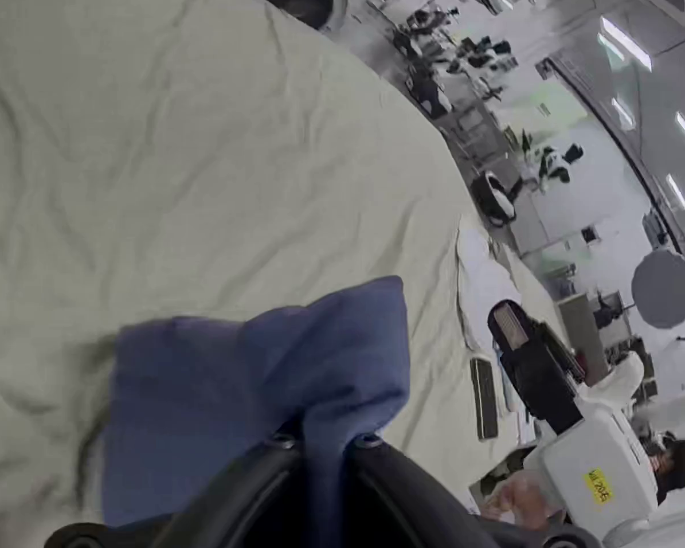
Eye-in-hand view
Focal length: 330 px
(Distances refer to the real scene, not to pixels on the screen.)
Please estimate how far the point at x=545, y=307 lies from the point at x=525, y=205. Around 263.3cm.
Depth of the point at x=525, y=205 from the viewer? 417.3cm from the camera.
How much distance lies between the point at x=375, y=149 and the point at x=445, y=179, point to point? Close to 36.2cm.
Compare the depth of the point at x=445, y=179 and the point at x=545, y=307; which is closer to the camera? Should be the point at x=445, y=179.
quick check: the point at x=375, y=149 or the point at x=571, y=224 closer to cam? It's the point at x=375, y=149.
Is it the point at x=436, y=252 or the point at x=548, y=476 that's closer to the camera? Looks like the point at x=548, y=476.
The point at x=548, y=476 and the point at x=571, y=224: distance? roughly 464.0cm
